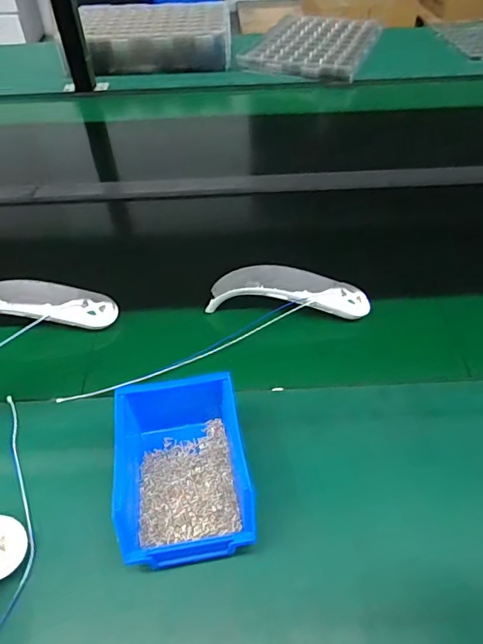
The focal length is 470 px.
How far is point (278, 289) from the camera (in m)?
0.574
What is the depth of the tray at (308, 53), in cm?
117.9
